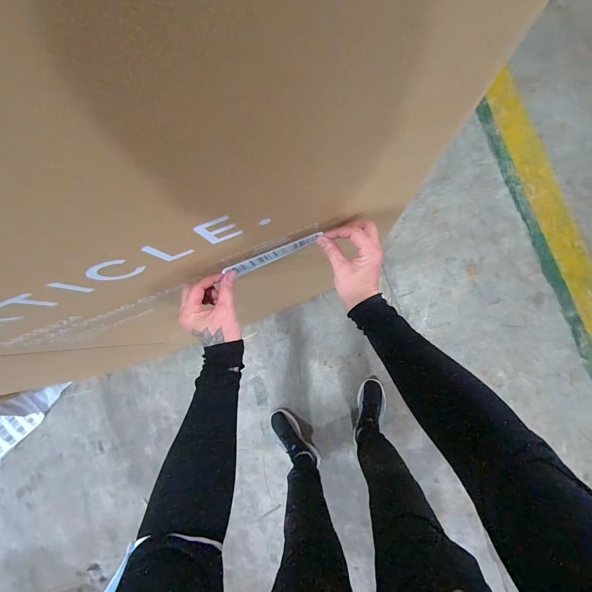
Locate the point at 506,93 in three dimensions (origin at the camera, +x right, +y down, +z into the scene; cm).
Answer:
(76.5, -73.8, 110.3)

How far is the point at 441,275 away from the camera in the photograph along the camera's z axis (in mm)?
1168

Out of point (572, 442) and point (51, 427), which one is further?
point (51, 427)

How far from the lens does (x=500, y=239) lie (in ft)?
3.767

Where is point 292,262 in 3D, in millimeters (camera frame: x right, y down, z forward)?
(-13, -135, 1209)

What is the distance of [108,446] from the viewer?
4.164 feet

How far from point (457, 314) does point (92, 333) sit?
1.146 m

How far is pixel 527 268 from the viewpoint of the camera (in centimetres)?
112.5

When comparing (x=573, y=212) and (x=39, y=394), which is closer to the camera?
(x=573, y=212)

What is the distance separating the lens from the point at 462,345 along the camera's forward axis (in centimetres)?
112.1

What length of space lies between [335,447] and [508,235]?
3.427 ft

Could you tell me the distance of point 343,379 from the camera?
3.896ft

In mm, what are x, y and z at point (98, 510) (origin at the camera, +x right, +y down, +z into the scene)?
(-841, 911, 1290)

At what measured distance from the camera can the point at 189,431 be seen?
374 millimetres

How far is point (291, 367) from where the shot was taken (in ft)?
4.002

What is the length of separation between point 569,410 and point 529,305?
0.407 m

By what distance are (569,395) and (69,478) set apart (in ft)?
6.568

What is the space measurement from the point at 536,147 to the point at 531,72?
0.287 metres

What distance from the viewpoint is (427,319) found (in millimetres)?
1154

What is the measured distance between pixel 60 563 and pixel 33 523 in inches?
8.06
